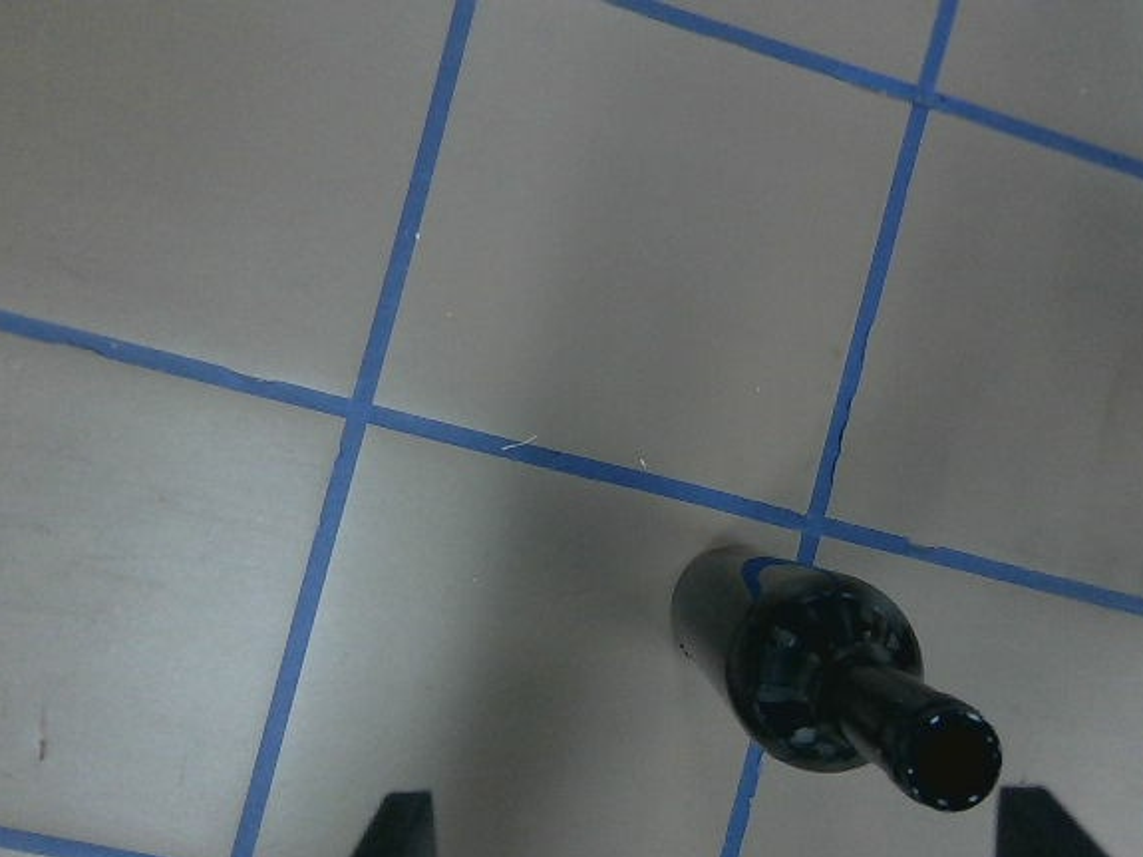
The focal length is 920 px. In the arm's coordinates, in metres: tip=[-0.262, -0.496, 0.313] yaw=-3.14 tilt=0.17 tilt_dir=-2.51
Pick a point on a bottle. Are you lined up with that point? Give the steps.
Bottle: at (816, 661)
Spot straight below the gripper: (579, 588)
Offset right in the image ≈ 0.068 m
Offset up in the image ≈ -0.006 m
Image right, in the arm's axes = (cos(yaw), sin(yaw)) = (cos(-3.14), sin(-3.14)) = (-1.000, -0.002)
Image up, in the arm's axes = (-sin(yaw), cos(yaw)) = (0.002, -1.000)
Move = offset right * image right + offset up * image up = 0.068 * (-1.000, -0.002) + (-0.006) * (0.002, -1.000) = (-0.068, 0.006) m
Target = tip + move = (-0.262, -0.496) + (-0.068, 0.006) = (-0.330, -0.490) m
Length of the move = sqrt((-0.068)^2 + 0.006^2) = 0.068 m
Lined up (within 0.02 m)? 0.068 >= 0.02, so no
